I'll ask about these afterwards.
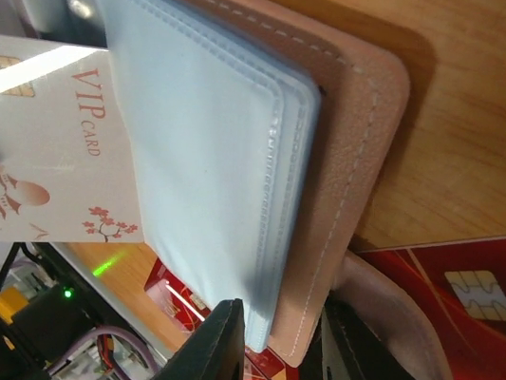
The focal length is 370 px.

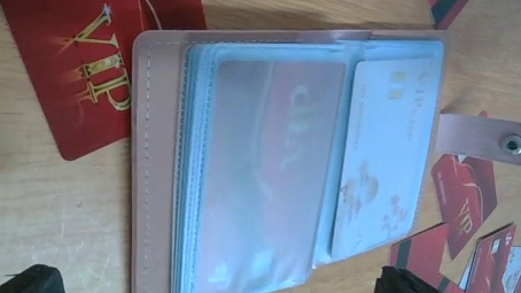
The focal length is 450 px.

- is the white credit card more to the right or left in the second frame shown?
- Right.
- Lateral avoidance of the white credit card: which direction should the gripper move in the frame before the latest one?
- Right.
